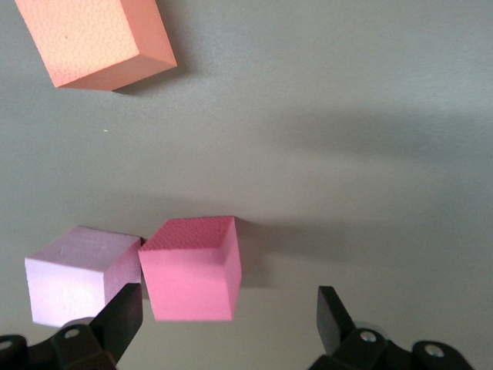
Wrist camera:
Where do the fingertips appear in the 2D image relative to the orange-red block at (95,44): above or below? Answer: Below.
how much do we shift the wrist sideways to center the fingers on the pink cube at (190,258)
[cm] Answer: Left 3.0 centimeters.
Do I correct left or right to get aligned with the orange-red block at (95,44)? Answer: Left.
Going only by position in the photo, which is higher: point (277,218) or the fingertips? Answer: Point (277,218).
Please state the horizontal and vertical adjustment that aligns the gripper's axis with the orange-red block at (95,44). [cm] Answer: Left 7.6 centimeters, up 14.3 centimeters.
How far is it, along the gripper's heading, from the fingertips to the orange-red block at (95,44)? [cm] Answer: Around 1.5 centimeters.
